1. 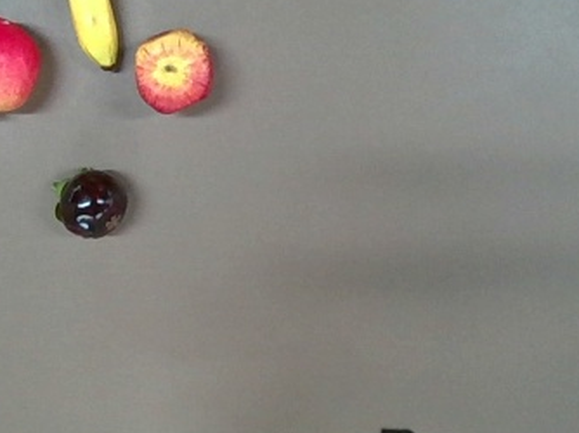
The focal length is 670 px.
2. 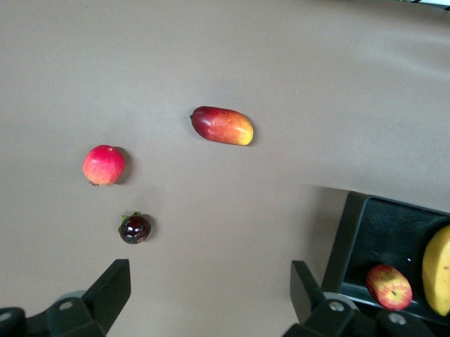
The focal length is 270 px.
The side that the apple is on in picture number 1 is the left.
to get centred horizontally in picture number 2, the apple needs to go left.
